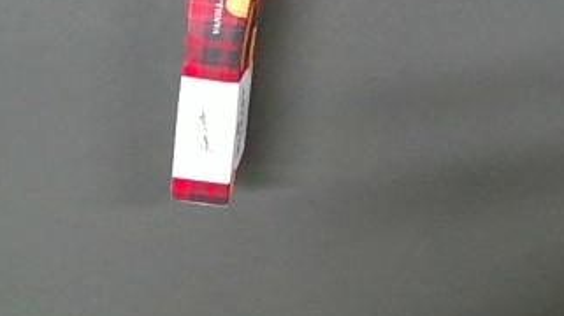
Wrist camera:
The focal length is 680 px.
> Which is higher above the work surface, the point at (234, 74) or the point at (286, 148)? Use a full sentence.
The one that's higher is the point at (234, 74).
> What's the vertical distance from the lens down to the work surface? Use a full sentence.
The camera is 54.9 centimetres above the work surface.
